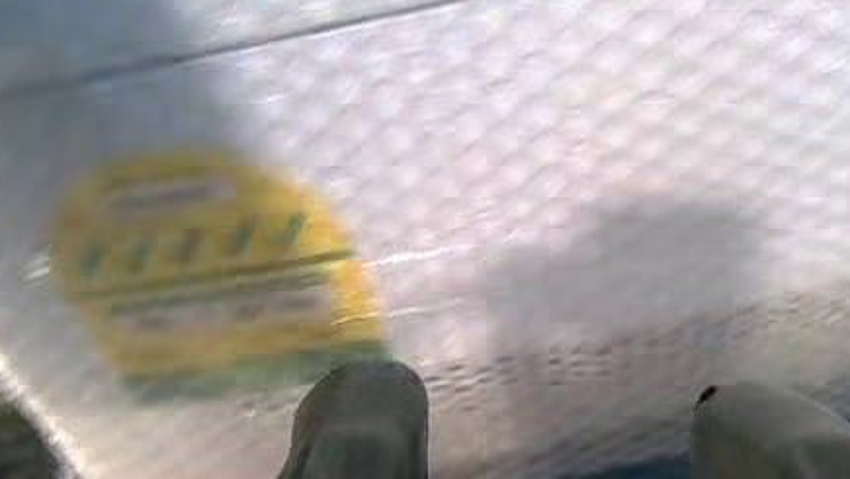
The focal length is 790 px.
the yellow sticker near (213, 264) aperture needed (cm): 8.0
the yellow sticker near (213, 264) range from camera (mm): 206
